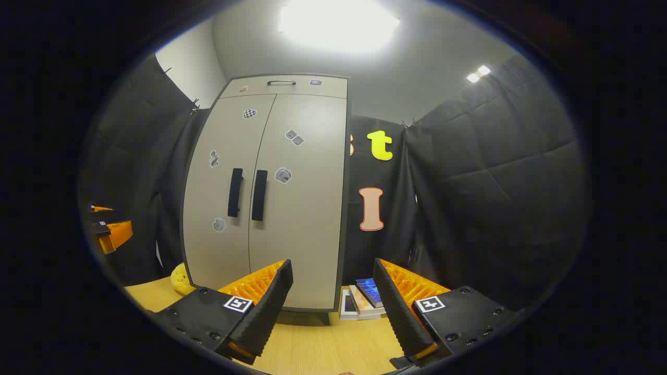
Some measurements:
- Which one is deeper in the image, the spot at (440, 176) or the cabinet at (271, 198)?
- Between the cabinet at (271, 198) and the spot at (440, 176), the one lying at greater depth is the spot at (440, 176).
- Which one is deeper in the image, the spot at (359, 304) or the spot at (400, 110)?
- Between the spot at (400, 110) and the spot at (359, 304), the one lying at greater depth is the spot at (400, 110).
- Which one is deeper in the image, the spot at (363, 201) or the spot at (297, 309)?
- Between the spot at (297, 309) and the spot at (363, 201), the one lying at greater depth is the spot at (363, 201).
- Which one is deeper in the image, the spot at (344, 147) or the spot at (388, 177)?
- Between the spot at (388, 177) and the spot at (344, 147), the one lying at greater depth is the spot at (388, 177).
